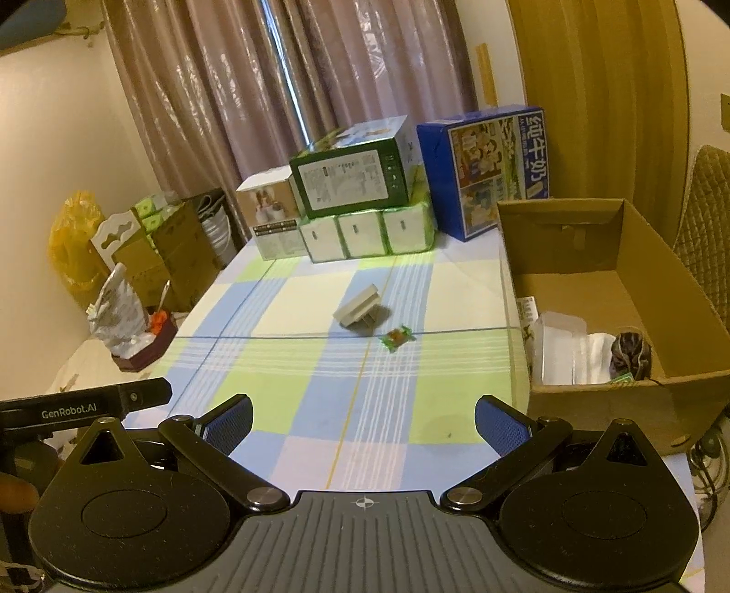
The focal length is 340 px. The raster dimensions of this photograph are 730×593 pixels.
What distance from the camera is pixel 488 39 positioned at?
708 millimetres

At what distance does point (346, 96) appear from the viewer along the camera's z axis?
4.337ft

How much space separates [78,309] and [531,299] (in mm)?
1937

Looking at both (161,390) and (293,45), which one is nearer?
(161,390)

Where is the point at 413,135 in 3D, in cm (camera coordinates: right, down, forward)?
(11.3, -42.0, 71.2)

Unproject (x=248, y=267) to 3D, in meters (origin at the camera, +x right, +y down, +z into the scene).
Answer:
(-0.273, -0.112, 0.767)

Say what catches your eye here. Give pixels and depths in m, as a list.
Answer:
- brown cardboard box (638, 292): 0.373 m

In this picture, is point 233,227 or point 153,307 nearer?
point 153,307

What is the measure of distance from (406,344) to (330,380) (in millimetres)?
114

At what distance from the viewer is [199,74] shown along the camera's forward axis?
125.8 cm

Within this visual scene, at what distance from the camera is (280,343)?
1.748 feet

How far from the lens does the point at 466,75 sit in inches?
45.93

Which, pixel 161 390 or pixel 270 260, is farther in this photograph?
pixel 270 260

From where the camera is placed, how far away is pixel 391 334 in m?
0.477

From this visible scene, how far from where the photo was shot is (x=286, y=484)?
0.335 m

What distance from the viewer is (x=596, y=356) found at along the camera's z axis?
30.4cm

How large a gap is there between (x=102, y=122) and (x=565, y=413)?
7.690 feet

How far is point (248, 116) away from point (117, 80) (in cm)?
102.4
